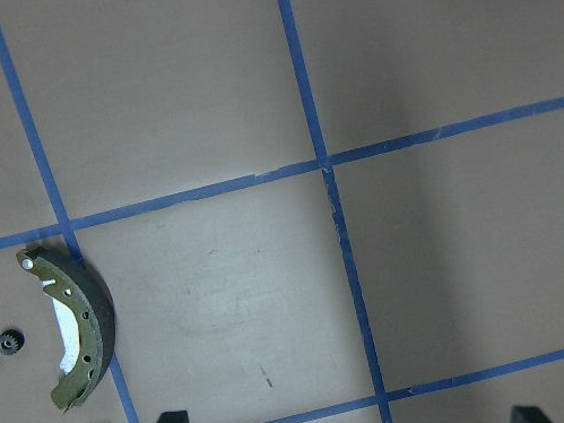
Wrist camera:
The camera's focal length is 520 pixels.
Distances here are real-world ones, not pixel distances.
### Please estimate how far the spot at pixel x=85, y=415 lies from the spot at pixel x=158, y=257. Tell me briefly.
Straight line: 18 cm.

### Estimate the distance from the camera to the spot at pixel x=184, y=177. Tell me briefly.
Roughly 47 cm from the viewpoint.

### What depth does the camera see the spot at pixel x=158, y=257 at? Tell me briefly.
Approximately 49 cm.

